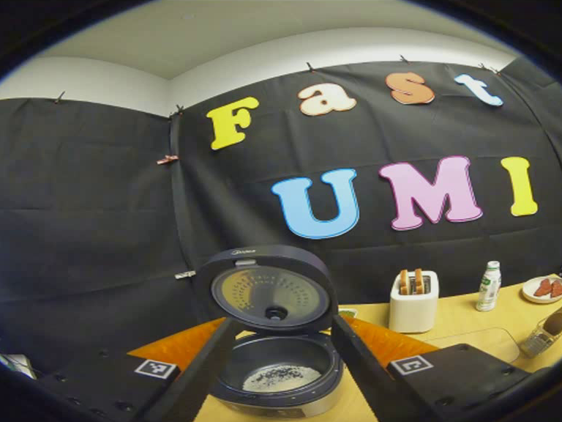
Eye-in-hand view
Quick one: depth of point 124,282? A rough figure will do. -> 79 cm
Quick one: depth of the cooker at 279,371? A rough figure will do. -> 37 cm
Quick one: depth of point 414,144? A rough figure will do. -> 73 cm
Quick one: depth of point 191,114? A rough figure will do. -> 116 cm
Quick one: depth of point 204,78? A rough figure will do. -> 120 cm
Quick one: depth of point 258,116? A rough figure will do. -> 99 cm
